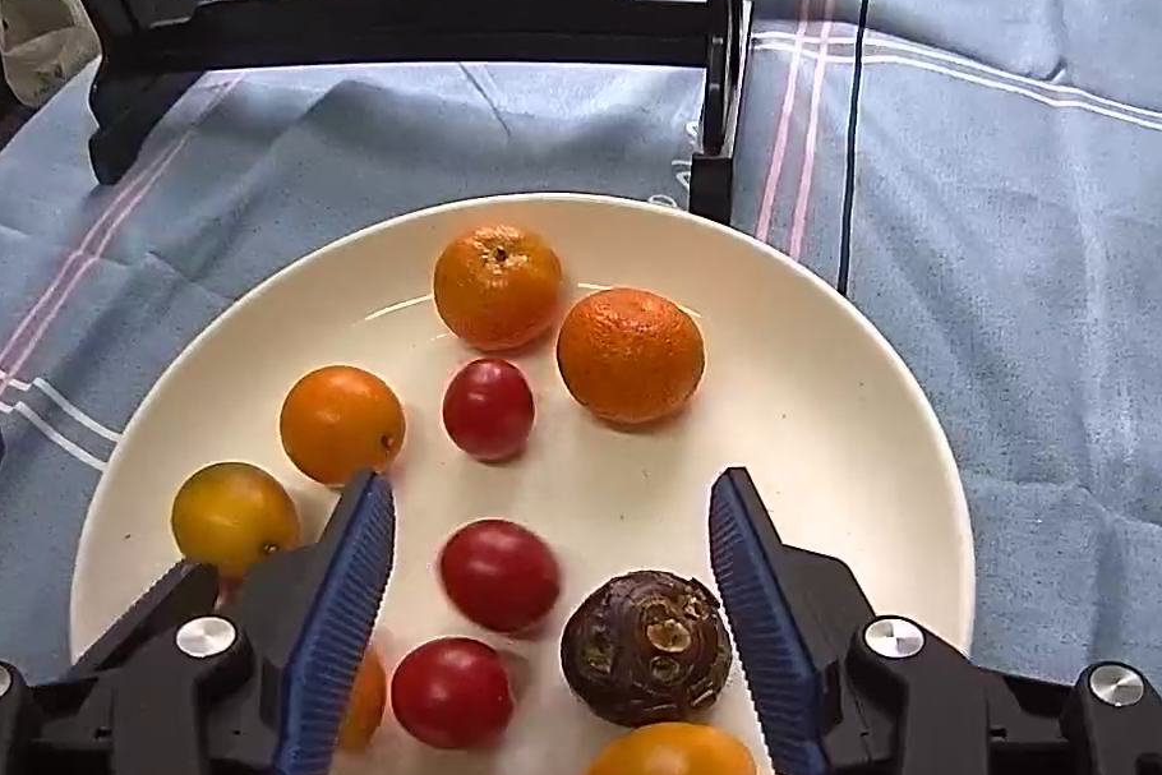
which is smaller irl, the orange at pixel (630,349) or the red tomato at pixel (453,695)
The red tomato
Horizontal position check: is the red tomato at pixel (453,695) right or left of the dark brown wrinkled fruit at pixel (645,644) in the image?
Left
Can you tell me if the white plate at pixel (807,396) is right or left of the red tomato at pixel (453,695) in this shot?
Right
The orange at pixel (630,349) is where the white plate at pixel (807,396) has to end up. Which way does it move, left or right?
Left
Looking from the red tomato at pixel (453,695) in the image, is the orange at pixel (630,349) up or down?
Up
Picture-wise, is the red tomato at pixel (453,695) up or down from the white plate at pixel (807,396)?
Down
